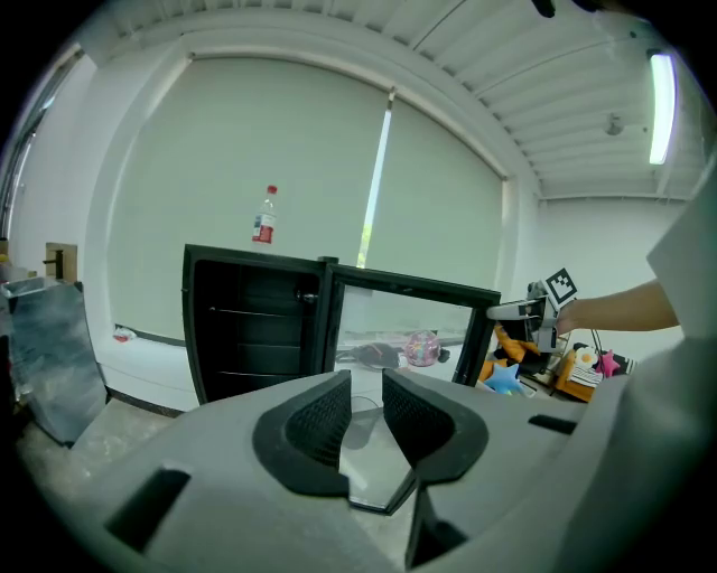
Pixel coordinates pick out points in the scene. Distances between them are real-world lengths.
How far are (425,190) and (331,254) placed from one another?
90.3cm

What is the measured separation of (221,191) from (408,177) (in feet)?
4.052

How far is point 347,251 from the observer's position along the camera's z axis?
3.458 ft

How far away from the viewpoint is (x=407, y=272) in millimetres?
1248

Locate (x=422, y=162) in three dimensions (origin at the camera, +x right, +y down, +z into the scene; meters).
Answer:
(0.474, -0.998, 1.150)

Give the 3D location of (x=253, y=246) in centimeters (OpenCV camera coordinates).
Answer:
(-34.8, -12.6, 47.4)

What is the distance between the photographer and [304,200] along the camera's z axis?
900 mm

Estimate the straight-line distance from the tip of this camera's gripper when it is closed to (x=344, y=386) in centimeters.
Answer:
2.6

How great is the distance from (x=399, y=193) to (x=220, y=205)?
114.4 cm

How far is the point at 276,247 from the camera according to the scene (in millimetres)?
889

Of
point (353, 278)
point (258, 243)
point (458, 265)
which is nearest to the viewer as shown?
point (353, 278)

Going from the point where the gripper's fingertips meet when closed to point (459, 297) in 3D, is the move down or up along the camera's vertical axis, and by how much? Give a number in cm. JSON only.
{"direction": "up", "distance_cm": 3.2}

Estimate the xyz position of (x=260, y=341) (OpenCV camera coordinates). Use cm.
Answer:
(-44.9, 24.2, 65.2)

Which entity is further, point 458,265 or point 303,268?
point 458,265

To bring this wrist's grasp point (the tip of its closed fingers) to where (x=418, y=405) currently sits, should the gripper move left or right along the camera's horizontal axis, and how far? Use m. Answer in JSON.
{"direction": "right", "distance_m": 0.020}

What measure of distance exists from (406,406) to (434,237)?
1.412 m

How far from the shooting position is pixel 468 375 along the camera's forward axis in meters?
0.319

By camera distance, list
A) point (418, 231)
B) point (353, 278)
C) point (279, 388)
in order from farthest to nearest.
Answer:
point (418, 231), point (353, 278), point (279, 388)

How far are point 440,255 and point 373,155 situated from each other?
942 mm

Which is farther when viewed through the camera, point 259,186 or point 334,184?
point 334,184

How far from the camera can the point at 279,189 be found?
835mm

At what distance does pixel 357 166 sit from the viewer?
3.200ft

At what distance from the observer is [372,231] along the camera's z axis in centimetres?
109.1

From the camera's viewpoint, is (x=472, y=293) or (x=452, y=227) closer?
(x=472, y=293)

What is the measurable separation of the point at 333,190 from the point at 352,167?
216 mm

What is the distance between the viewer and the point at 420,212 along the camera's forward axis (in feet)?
3.969

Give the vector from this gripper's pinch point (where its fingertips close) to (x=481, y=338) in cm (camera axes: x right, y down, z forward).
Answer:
(23.9, 5.7, 19.9)
